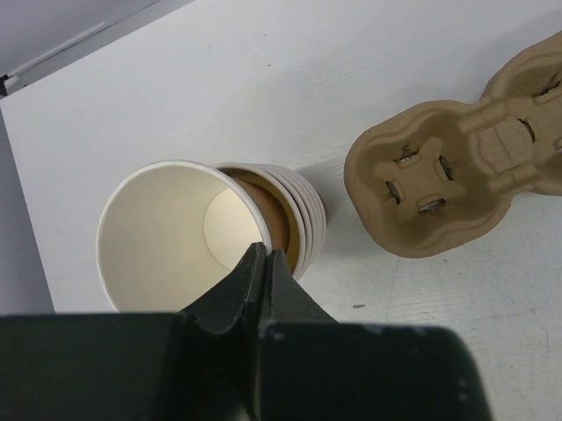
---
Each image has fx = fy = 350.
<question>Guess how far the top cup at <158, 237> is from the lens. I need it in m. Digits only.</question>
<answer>0.18</answer>
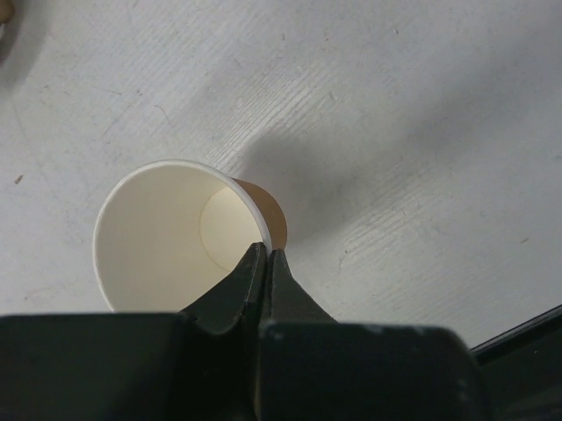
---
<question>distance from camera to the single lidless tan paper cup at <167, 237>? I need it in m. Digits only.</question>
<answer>0.19</answer>
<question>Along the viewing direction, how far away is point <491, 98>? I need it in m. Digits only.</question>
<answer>0.21</answer>
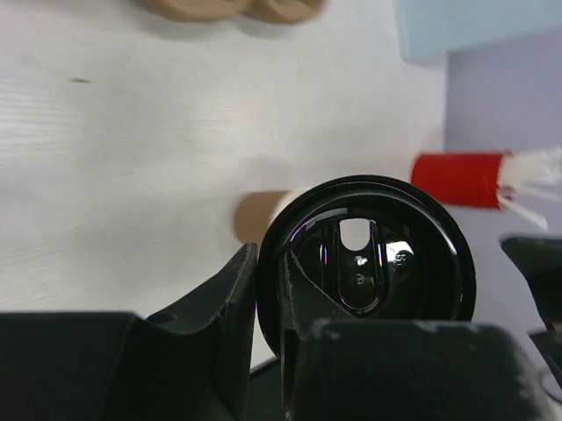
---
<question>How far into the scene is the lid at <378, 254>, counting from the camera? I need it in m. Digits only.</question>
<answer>0.15</answer>
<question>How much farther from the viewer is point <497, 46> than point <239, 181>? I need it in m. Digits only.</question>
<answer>0.29</answer>
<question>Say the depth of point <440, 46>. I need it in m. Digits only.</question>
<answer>0.56</answer>
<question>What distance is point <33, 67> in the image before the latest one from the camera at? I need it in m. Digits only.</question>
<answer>0.27</answer>
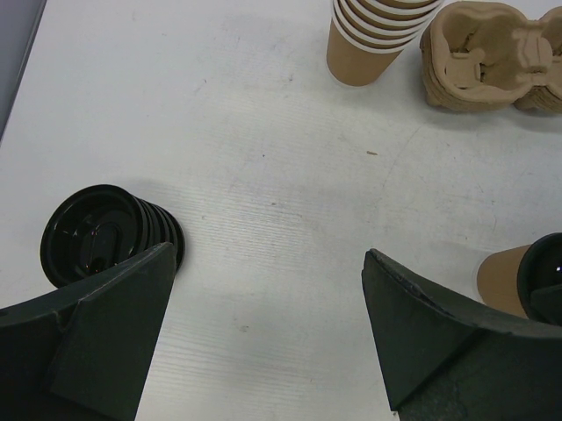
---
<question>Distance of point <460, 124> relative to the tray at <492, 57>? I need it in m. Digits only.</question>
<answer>0.07</answer>
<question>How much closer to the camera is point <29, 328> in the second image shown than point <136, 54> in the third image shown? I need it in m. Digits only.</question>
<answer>0.28</answer>
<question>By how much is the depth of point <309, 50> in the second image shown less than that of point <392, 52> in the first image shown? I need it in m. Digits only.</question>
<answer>0.09</answer>
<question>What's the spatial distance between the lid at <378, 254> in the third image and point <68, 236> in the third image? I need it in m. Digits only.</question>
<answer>0.26</answer>
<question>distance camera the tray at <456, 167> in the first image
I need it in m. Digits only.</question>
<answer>0.27</answer>
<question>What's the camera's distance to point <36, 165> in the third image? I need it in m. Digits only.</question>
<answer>0.27</answer>
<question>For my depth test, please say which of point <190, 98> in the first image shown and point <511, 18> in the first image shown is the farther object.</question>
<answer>point <190, 98> in the first image shown</answer>
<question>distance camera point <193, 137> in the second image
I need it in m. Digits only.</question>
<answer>0.26</answer>
